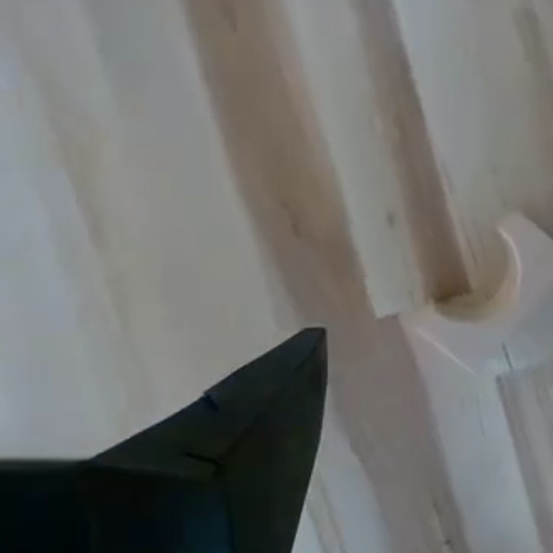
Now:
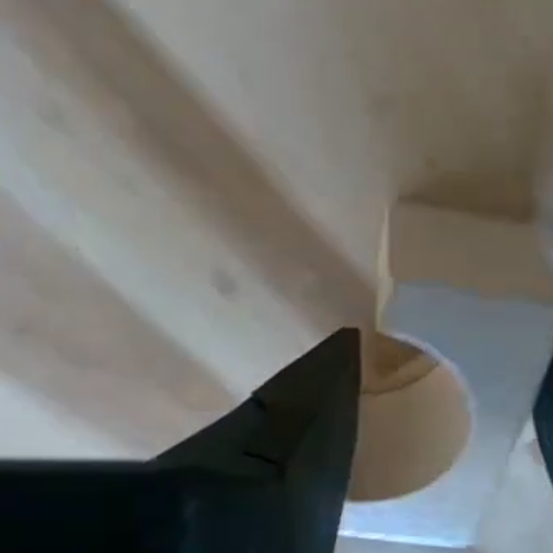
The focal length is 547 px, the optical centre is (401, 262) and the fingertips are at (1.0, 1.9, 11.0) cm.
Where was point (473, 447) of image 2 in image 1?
[516, 301]
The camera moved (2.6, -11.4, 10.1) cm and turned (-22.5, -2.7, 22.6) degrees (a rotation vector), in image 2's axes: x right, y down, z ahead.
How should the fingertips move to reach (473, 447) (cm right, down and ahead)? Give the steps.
Same point in image 1: (516, 301)
Lens distortion: small
With the camera's turn undone = (516, 301) rotated by (22.5, 2.7, -22.6) degrees = (514, 27)
Disparity in y = 27 - 447 = -420 px
Pixels from centre = 27 - 262 = -235 px
Depth = (focal length * move down - pixels from centre * move ahead) / disparity = (547 * (-11.4) - (-235) * 10.1) / (-420) = (-6235.8 - (-2373.5)) / (-420) = -3862.3 / (-420) = 9.2 cm
Right of the camera = (x - centre x) * depth / focal length = (473 - 401) * 9.2 / 547 = 1.2 cm
Down from the camera = (y - centre y) * depth / focal length = (447 - 262) * 9.2 / 547 = 3.1 cm
From the fingertips = (right, down, depth) - fingertips = (1.2, 3.1, 9.2) - (1.0, 1.9, 11.0) = (0.2, 1.2, -1.8) cm
Would closing now pinch that exact spot? yes
